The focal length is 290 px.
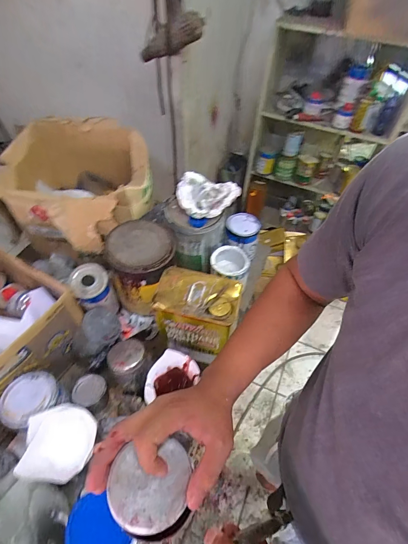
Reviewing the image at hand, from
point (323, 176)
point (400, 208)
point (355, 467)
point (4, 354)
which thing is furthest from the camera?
point (323, 176)

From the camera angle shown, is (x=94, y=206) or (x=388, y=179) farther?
(x=94, y=206)

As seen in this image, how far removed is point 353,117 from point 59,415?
163.5cm

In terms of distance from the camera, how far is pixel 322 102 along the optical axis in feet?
5.24

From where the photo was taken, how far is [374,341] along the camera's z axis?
0.24m

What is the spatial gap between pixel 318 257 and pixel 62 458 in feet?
1.77

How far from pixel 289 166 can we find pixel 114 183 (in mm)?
1093

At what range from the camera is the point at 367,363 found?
0.25 m

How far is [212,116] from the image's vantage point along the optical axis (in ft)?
5.30

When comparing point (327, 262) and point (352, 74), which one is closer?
point (327, 262)

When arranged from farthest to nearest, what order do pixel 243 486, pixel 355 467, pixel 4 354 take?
pixel 243 486, pixel 4 354, pixel 355 467

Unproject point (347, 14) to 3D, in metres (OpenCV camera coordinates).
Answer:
(0.576, -1.034, 1.187)

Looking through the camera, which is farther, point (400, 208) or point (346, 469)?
point (346, 469)

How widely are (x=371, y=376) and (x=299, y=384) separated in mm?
1328

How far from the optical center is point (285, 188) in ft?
6.81

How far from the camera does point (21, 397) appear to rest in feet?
1.83

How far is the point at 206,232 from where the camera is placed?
0.78 m

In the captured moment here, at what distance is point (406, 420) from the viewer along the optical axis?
8.96 inches

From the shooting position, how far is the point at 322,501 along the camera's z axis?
291 millimetres

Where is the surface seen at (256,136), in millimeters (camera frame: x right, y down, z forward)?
(311, -794, 1731)

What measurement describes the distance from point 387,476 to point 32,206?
824mm

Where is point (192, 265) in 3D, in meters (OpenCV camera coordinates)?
(-0.034, -0.020, 0.843)

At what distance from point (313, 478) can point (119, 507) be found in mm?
193
